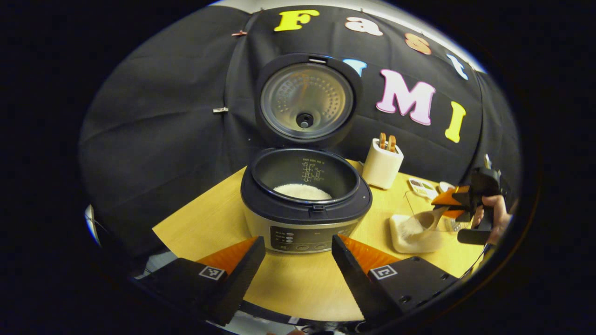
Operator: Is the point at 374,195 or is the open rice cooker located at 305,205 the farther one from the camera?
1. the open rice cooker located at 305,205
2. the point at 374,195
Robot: 2.
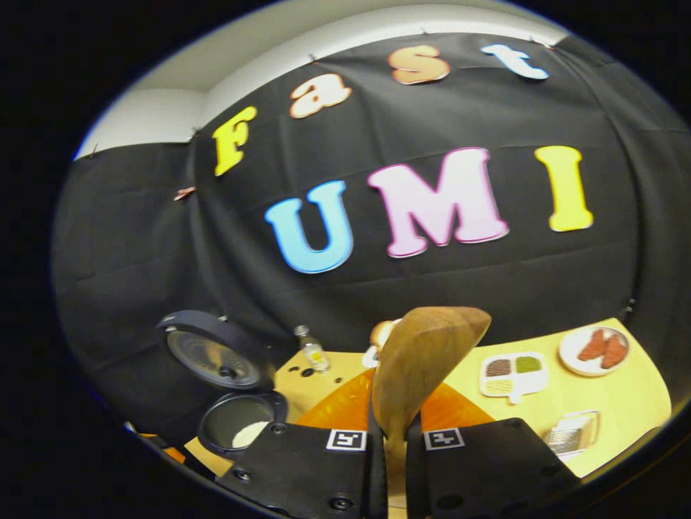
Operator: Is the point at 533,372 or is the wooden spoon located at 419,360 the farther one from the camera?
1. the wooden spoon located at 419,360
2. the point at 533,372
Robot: 2.
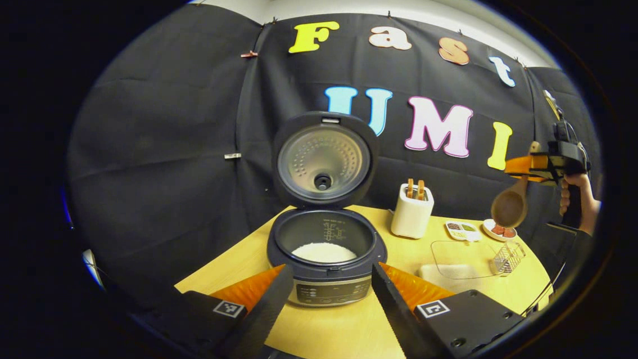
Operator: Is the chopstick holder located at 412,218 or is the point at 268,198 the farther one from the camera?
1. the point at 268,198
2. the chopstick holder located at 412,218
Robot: 1.
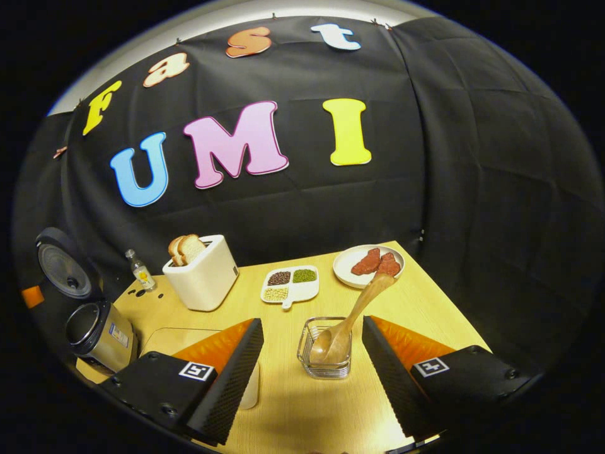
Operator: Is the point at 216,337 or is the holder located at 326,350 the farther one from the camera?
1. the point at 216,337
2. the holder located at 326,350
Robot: 2.
